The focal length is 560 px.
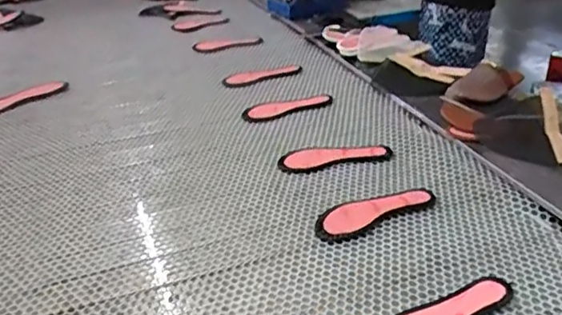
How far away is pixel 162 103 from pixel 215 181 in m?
0.419

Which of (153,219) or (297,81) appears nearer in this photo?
(153,219)

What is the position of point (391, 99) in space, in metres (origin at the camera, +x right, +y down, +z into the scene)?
(0.270, -0.141, 1.361)

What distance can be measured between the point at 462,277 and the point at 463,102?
0.546 m

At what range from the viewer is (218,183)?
1087 millimetres

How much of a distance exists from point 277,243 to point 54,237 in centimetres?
39.4

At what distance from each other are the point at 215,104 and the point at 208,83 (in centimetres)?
13.2

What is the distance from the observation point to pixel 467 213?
3.190ft

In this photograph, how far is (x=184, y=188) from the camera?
3.536 feet

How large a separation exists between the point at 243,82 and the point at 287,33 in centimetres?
41.3

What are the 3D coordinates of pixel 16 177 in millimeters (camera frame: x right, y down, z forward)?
(-561, 42, 1187)

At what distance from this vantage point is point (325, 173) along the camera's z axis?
1.097 metres

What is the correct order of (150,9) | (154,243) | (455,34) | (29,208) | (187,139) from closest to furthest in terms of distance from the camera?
1. (154,243)
2. (29,208)
3. (187,139)
4. (455,34)
5. (150,9)

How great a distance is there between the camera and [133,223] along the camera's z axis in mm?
1002

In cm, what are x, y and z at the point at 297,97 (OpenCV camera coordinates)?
(4.1, -15.1, 140.2)

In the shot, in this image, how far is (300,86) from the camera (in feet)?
4.810

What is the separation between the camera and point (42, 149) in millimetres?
1263

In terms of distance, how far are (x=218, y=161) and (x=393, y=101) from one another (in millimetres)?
465

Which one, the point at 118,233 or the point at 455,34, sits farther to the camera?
the point at 455,34

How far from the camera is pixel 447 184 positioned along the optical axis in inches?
41.29

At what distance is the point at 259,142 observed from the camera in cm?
120.9

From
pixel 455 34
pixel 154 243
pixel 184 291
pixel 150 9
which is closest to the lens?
pixel 184 291

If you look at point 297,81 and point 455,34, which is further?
point 455,34
